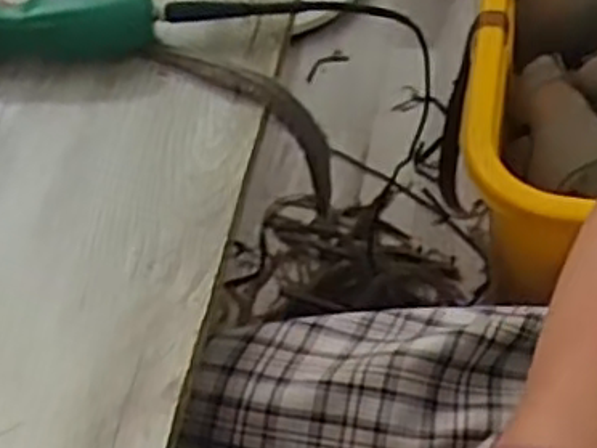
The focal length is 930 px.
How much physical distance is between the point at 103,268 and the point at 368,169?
730 millimetres

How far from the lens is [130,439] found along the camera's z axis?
45.7 cm

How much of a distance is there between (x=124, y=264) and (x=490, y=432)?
0.712 feet

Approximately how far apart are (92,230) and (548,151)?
443mm

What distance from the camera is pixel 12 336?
49.9cm

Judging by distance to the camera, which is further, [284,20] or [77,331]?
[284,20]

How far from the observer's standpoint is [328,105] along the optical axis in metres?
1.328

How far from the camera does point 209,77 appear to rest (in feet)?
1.962

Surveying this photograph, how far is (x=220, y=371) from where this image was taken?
20.64 inches

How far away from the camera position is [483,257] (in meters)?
1.120

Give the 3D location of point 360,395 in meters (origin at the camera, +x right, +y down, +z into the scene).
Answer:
(0.033, 0.089, 0.492)

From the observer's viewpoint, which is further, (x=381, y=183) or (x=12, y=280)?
(x=381, y=183)

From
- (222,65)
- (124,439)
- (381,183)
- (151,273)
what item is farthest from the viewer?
(381,183)

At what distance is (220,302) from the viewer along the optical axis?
1.123 meters

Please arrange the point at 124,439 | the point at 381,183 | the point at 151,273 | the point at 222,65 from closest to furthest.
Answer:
1. the point at 124,439
2. the point at 151,273
3. the point at 222,65
4. the point at 381,183

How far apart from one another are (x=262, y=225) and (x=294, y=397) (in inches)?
28.04

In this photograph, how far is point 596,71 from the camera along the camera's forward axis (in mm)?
836

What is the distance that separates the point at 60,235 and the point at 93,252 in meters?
0.023

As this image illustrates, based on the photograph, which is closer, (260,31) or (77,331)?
(77,331)

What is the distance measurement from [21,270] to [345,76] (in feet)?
2.905

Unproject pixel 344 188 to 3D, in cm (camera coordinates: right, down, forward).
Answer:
(6.1, -4.7, 122.5)

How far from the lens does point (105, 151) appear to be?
58.0 centimetres

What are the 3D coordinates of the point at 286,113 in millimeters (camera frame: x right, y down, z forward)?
(-8, -72, 604)
